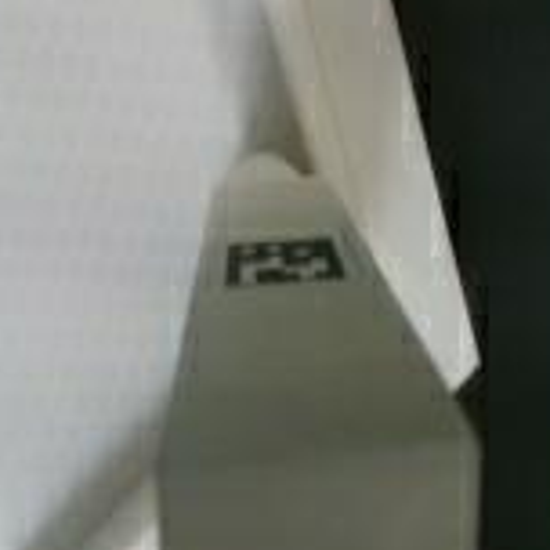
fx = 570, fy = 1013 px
The 3D distance between the point at <493, 1> and the point at <110, 276> comes to 130 millimetres.
The camera is separated from the point at <27, 251> by 172 millimetres.
As far as I can tell, the point at <493, 1> is 185 millimetres from the camera.
